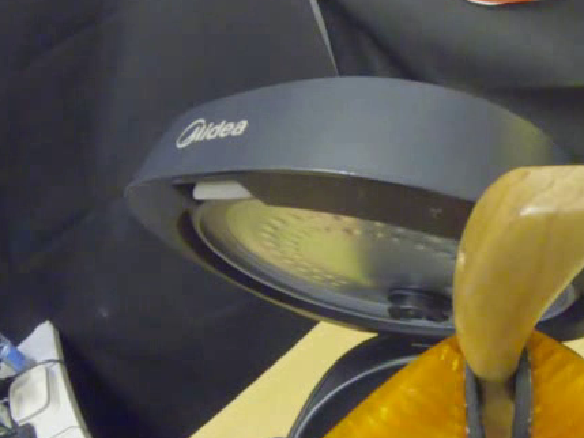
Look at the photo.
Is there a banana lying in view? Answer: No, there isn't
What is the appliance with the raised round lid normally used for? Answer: Cooking rice
In this picture, how far from the camera is the spot at pixel <538, 355> (centimeters)? Digits only. Answer: 11.0
Along the viewing direction, how far away is the point near <526, 263> (centimeters)? Digits only. Answer: 8.4
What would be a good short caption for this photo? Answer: Open cooker against a black backdrop
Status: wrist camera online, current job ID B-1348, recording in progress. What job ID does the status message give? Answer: The job ID is B-1348.
